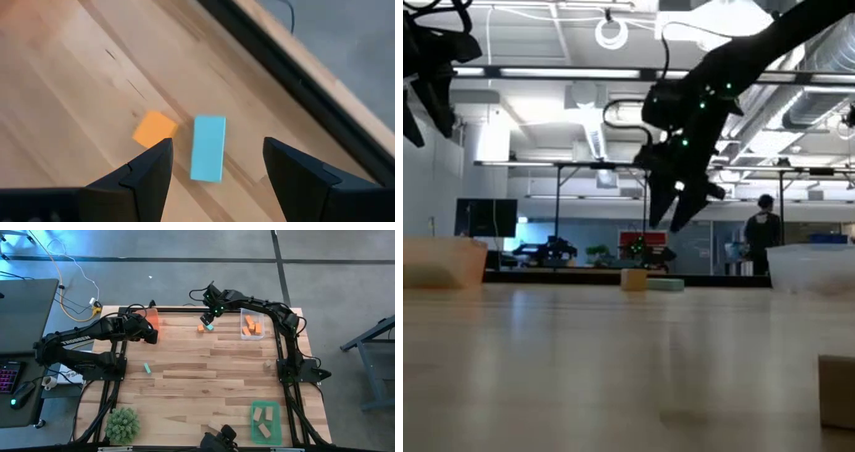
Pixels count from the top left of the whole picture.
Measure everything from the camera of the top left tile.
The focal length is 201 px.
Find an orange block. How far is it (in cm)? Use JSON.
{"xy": [156, 128], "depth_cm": 17.8}
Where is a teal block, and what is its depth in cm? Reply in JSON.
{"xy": [207, 148], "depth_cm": 18.7}
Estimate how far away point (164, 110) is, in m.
0.21
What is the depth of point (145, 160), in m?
0.08
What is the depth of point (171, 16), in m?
0.22
